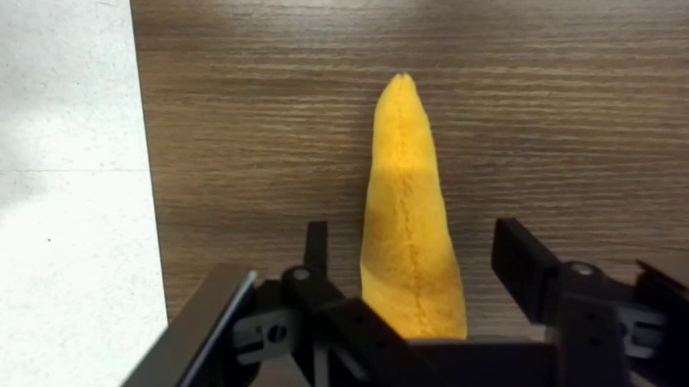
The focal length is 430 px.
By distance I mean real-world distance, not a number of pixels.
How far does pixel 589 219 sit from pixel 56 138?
3.431 feet

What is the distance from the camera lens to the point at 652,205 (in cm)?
17.9

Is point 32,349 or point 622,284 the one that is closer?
point 622,284

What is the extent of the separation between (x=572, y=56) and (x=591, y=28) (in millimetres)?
12

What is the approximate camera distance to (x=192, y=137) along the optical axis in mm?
183

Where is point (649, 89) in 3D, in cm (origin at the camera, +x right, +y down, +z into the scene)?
(11.8, -4.0, 16.8)

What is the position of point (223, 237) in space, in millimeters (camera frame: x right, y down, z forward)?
(-54, 20, 193)

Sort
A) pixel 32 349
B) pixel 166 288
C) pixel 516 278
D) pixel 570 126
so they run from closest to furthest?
pixel 516 278
pixel 570 126
pixel 166 288
pixel 32 349

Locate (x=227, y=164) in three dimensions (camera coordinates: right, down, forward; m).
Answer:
(-0.050, -0.012, 0.185)

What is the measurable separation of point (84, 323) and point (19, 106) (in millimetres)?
520

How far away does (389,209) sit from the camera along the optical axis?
0.148 metres

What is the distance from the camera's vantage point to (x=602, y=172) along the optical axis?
0.177m

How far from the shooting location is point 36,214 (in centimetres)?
97.8

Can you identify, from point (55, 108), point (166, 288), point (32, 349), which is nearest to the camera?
point (166, 288)

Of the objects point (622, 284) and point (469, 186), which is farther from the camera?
point (469, 186)

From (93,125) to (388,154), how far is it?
3.109 feet

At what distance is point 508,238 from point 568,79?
2.67 inches

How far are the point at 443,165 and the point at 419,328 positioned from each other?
72 millimetres

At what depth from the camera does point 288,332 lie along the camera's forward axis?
0.381 feet

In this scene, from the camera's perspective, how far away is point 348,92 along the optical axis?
0.174 meters

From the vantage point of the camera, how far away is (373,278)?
0.487 feet

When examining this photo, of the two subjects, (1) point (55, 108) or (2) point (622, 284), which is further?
(1) point (55, 108)

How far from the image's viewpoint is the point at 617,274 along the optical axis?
187 mm
